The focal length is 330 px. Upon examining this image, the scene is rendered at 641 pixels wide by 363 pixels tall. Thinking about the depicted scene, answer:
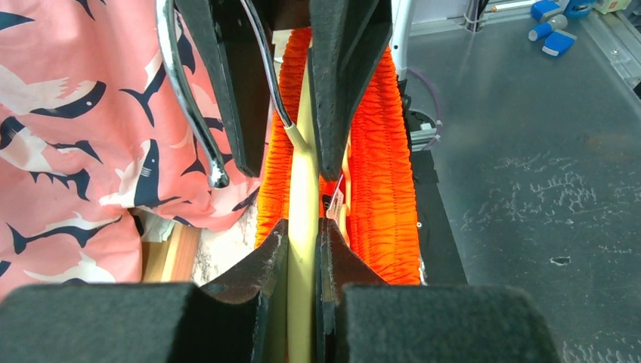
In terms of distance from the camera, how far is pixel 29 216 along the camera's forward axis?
408mm

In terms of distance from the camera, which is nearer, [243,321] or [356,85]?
[243,321]

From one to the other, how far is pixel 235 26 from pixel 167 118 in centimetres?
29.2

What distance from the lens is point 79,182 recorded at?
0.40 metres

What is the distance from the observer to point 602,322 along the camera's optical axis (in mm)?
413

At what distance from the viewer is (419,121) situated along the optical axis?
1.969 ft

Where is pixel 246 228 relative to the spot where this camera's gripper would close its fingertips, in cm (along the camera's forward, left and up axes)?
(38.5, 11.8, -5.1)

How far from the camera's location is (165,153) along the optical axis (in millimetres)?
391

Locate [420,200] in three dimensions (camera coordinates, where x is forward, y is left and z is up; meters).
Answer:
(0.524, -0.155, -0.024)

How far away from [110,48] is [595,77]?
0.78m

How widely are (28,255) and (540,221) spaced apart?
0.72 metres

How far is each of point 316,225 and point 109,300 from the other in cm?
8.9

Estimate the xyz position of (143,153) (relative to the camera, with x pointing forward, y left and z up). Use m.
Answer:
(0.397, 0.220, 0.039)

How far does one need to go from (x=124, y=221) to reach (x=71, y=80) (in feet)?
0.69

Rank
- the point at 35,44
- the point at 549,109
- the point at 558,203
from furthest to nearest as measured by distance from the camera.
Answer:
the point at 549,109 → the point at 558,203 → the point at 35,44

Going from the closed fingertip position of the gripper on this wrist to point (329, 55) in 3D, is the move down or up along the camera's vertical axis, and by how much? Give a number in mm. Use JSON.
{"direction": "up", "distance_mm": 61}

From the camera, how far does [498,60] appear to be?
0.66m

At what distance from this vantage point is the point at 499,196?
513 millimetres

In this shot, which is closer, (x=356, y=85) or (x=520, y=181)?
(x=356, y=85)

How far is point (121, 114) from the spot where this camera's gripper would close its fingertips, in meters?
0.31

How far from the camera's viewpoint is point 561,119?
57.1cm

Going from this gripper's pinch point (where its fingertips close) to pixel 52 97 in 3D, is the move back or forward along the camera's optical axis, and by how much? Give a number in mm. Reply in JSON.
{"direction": "forward", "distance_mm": 151}

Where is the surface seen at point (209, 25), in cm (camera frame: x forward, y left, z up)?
(10.8, 3.8, 5.3)

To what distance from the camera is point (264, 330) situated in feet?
0.21

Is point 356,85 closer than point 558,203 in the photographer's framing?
Yes

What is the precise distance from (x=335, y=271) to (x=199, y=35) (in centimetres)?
9.1

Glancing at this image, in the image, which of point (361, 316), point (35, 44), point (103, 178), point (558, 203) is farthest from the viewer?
point (558, 203)
